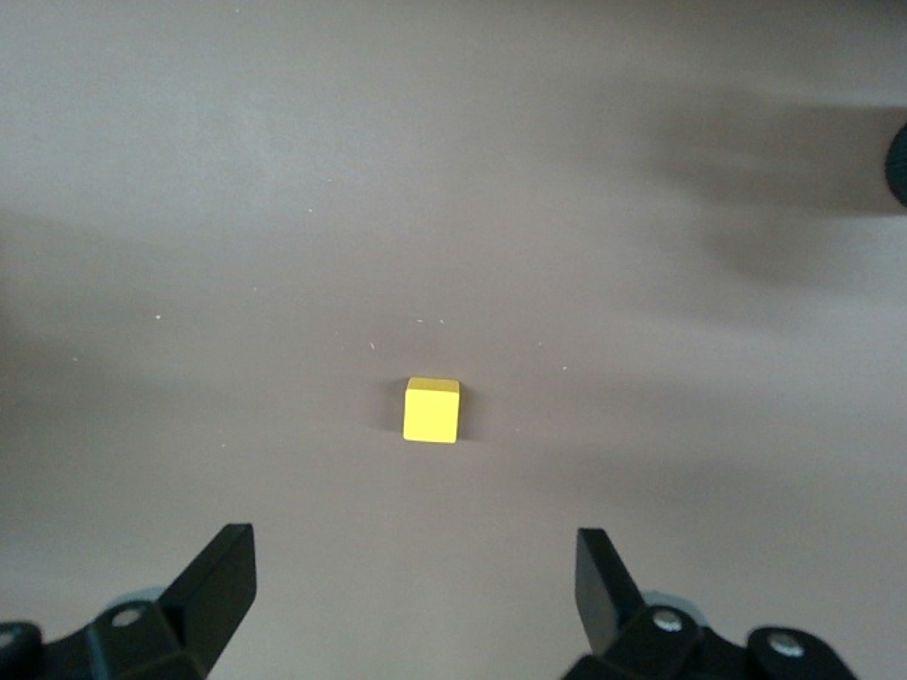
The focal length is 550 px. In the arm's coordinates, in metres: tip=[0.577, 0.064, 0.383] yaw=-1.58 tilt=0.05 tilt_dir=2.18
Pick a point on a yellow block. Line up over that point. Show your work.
Yellow block: at (432, 397)
Going straight down, the gripper lands at: (459, 344)
Gap right in the picture ≈ -0.024 m
Gap up in the picture ≈ -0.041 m
Picture right, in the arm's axes = (cos(yaw), sin(yaw)) = (cos(-1.58), sin(-1.58)) = (-0.009, -1.000)
Picture up, in the arm's axes = (-sin(yaw), cos(yaw)) = (1.000, -0.009)
Move = gap right × picture right + gap up × picture up = -0.024 × (-0.009, -1.000) + (-0.041) × (1.000, -0.009) = (-0.041, 0.024) m
Goal = tip + move = (0.577, 0.064) + (-0.041, 0.024) = (0.536, 0.088) m
Distance to move = √((-0.041)² + 0.024²) = 0.048 m
Lined up before moving (within 0.02 m)? 0.048 ≥ 0.02, so no
